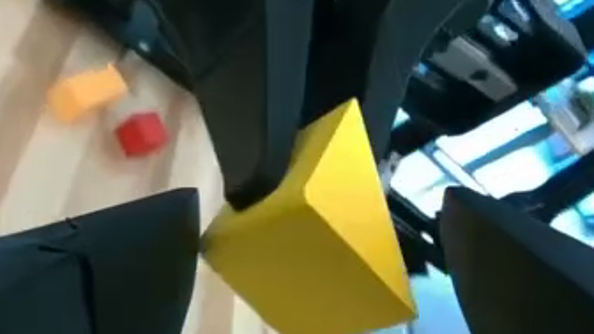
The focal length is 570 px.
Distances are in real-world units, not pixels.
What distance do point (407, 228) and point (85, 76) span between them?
0.53 metres

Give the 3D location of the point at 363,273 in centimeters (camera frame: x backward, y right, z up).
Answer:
(-9.4, 1.0, -1.7)

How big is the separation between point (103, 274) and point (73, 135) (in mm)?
432

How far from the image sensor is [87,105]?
0.46 meters

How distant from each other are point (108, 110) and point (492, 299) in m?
0.47

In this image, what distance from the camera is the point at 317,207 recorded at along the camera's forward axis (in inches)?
3.50

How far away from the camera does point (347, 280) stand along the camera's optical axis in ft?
0.31

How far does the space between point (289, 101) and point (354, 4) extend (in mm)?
45

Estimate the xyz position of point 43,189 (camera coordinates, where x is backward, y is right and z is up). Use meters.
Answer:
(-0.422, -0.190, -0.017)

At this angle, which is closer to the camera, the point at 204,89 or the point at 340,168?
the point at 340,168

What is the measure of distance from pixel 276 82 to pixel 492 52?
0.11 m

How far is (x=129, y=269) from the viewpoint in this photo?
0.07 metres

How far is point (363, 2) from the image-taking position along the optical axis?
0.14m

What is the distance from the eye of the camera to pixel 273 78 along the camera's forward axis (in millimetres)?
105

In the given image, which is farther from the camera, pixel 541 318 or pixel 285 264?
pixel 285 264

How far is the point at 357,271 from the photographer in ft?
0.31

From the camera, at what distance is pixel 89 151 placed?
47.4 cm

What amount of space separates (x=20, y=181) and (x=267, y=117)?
0.37m

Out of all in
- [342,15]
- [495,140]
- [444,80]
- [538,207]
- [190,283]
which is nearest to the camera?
[190,283]

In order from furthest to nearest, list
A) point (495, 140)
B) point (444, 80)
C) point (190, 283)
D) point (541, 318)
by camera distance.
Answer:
1. point (495, 140)
2. point (444, 80)
3. point (190, 283)
4. point (541, 318)

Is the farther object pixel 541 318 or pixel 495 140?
pixel 495 140

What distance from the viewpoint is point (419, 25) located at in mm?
131

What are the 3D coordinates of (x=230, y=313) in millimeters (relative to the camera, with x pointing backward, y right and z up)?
(-518, -60, -128)
